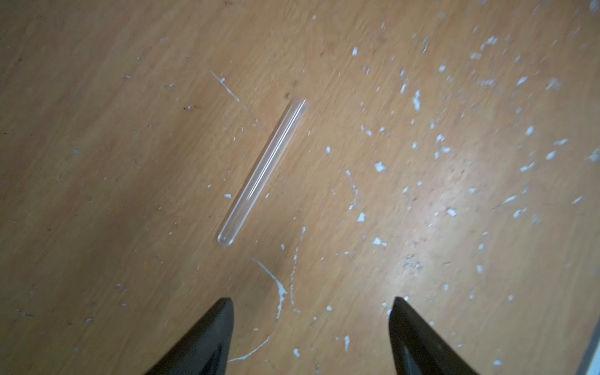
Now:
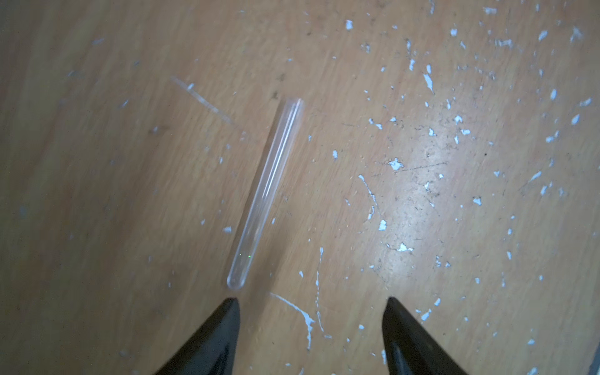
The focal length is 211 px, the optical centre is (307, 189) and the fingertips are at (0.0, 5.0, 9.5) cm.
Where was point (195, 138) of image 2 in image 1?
[217, 118]
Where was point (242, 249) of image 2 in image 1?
[236, 215]
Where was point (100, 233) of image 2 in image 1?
[127, 180]
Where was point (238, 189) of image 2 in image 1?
[243, 165]
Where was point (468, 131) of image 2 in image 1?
[448, 149]
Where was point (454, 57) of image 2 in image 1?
[440, 87]
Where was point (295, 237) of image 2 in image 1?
[283, 213]
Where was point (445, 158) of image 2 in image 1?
[425, 168]
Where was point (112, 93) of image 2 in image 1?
[164, 76]
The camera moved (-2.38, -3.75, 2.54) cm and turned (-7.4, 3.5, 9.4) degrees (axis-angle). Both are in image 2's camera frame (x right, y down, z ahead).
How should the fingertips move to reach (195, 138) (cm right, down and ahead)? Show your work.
Same point in image 1: (217, 118)
Lens distortion: small, but non-square pixels can throw off triangulation
Depth by eye ≈ 17.2 cm
Right of the camera ≈ -9.2 cm
Down from the camera ≈ -3.9 cm
From the fingertips = (right, down, depth) − fingertips = (-9.2, -3.9, 17.2) − (0.0, 5.0, 9.5) = (-9.2, -8.9, 7.7) cm
Between the fingers? no
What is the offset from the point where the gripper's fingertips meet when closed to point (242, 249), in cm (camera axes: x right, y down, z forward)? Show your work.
Same point in image 1: (236, 215)
Lens distortion: small
Without the rotation = (236, 215) rotated by (7.4, -3.5, -9.4) degrees = (225, 200)
Parallax in y = 200 − 249 = -49 px
Pixels from centre = 200 − 189 = 11 px
Depth = (focal length × move down − pixels from centre × move ahead) / parallax = (211 × (-3.75) − 11 × 2.54) / (-49) = (-791.25 − 27.94) / (-49) = -819.19 / (-49) = 16.7 cm
Right of the camera ≈ -5.1 cm
Down from the camera ≈ 4.5 cm
From the fingertips = (right, down, depth) − fingertips = (-5.1, 4.5, 16.7) − (0.0, 5.0, 9.5) = (-5.1, -0.5, 7.2) cm
Between the fingers? no
